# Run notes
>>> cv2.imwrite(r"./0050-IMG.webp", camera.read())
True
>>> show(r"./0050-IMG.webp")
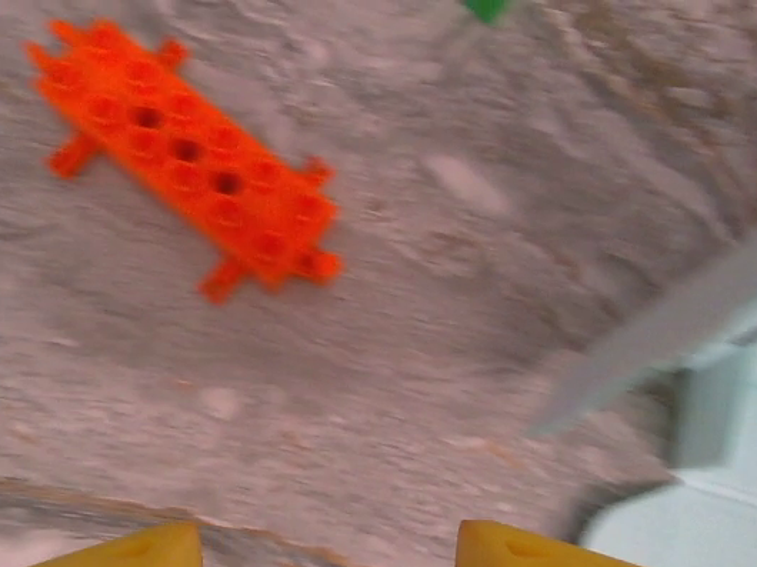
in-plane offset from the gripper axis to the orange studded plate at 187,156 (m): left 0.04 and up 0.05
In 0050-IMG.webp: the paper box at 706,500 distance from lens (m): 0.19
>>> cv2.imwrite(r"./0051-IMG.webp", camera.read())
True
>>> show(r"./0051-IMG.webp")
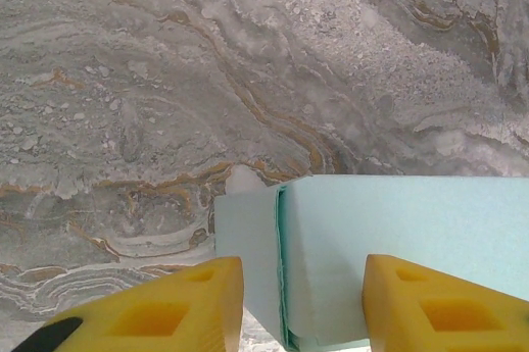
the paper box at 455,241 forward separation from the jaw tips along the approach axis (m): 0.02
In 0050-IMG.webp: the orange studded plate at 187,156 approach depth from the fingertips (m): 0.12
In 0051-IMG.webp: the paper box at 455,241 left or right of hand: right
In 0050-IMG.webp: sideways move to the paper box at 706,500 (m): right 0.13
